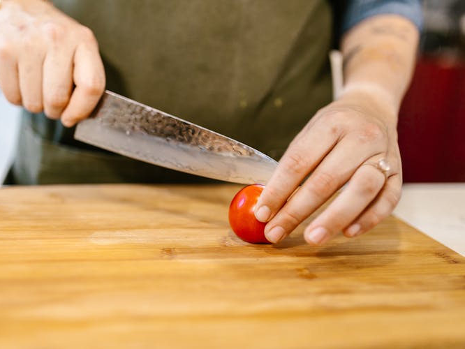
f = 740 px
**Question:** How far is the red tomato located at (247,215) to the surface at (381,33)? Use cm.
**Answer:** 28.2

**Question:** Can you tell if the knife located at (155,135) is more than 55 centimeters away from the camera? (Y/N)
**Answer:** Y

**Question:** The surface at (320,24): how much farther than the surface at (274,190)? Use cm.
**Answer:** 20.8

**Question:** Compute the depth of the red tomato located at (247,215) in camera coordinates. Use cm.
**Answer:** 65.1

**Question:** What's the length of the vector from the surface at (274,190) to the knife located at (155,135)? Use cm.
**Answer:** 14.6

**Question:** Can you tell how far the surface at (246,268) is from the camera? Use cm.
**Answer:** 61.6

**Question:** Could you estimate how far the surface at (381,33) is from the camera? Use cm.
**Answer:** 79.6

